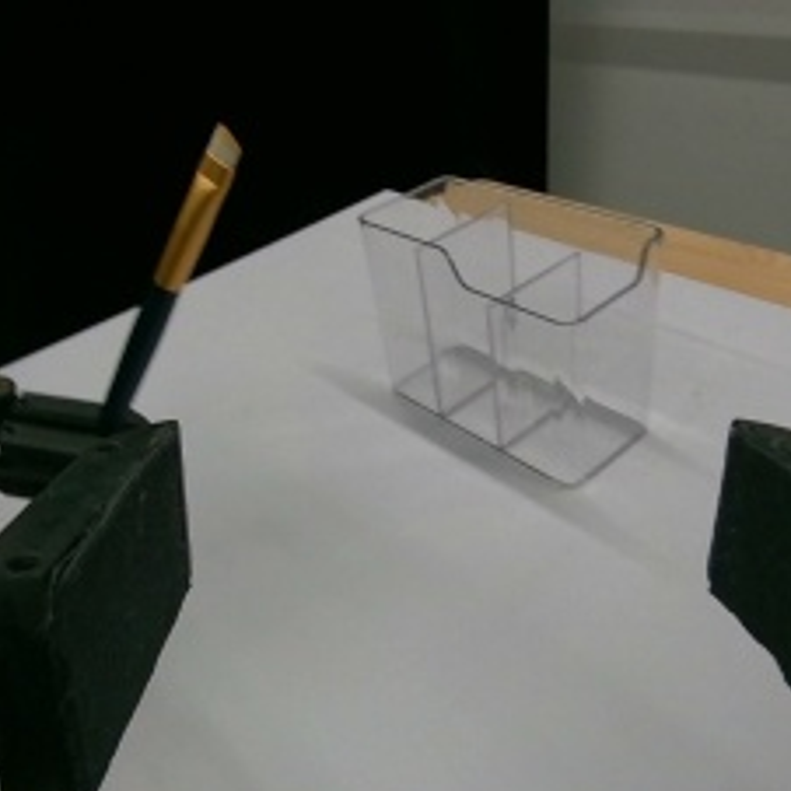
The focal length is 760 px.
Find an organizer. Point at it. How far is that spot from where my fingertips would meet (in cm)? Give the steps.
Where the fingertips would meet: pixel (443, 463), depth ≈ 11.2 cm
Organizer: pixel (491, 253), depth ≈ 35.7 cm
Forward = object depth - fingertip depth = 35.7 - 11.2 = 24.5 cm
Right of the fingertips ≈ 4.2 cm
Down from the fingertips ≈ -8.4 cm
Straight-line distance = √(forward² + right² + down²) = √(24.5² + 4.2² + (-8.4)²) = 26.2 cm
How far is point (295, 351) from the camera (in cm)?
46.7
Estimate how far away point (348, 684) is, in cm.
27.5
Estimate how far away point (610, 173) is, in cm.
161.6
